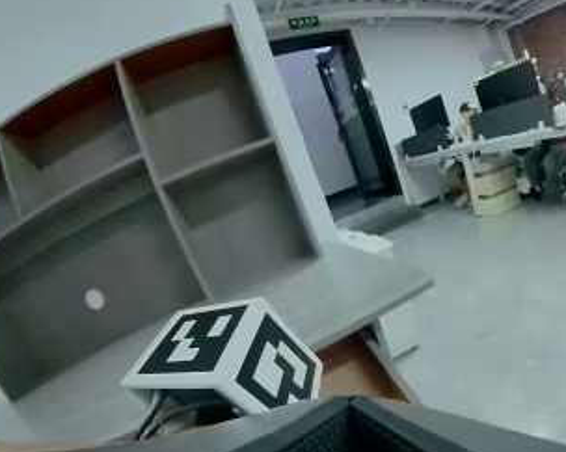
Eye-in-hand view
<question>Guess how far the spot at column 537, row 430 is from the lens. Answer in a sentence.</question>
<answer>The estimated depth of the spot at column 537, row 430 from the camera is 48.1 centimetres.</answer>
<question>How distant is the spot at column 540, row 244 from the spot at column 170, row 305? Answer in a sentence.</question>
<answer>The spot at column 540, row 244 lies at a distance from the spot at column 170, row 305 of about 211.3 centimetres.</answer>
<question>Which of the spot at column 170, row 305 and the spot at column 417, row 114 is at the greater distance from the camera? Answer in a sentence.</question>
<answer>Of the spot at column 170, row 305 and the spot at column 417, row 114, the camera is farther from the spot at column 417, row 114.</answer>
